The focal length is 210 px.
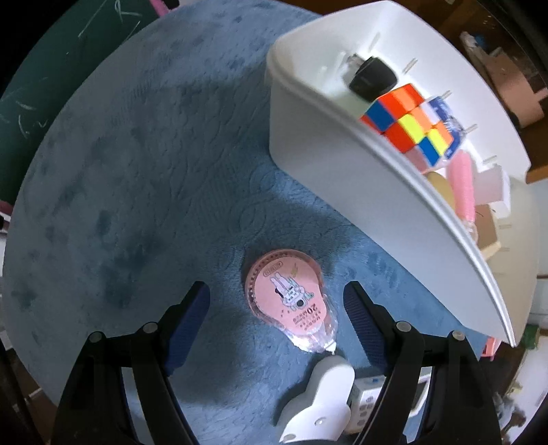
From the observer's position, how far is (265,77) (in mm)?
142

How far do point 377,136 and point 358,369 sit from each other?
0.158 m

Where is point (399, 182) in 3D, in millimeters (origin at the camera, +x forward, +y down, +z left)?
(64, -17, -44)

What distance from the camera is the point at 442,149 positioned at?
9.7cm

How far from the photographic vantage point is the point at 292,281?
11.3 centimetres

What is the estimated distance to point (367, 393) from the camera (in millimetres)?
107

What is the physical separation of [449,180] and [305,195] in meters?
0.162

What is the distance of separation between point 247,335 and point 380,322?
0.271 ft

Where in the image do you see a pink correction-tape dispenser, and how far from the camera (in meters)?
[291, 301], 0.112 meters

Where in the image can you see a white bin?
(343,178)

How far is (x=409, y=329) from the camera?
66 millimetres

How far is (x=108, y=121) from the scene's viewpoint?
0.120m

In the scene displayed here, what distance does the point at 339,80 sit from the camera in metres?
0.149

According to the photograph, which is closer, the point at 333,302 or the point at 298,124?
the point at 298,124

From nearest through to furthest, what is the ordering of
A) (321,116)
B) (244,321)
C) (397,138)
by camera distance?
(321,116)
(397,138)
(244,321)

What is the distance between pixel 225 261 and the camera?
124mm

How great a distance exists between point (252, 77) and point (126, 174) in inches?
4.89

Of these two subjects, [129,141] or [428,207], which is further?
[129,141]

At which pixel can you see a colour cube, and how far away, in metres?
(408, 116), 0.094 metres

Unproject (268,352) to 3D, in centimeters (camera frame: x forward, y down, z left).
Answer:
(12.1, 8.0, 0.4)
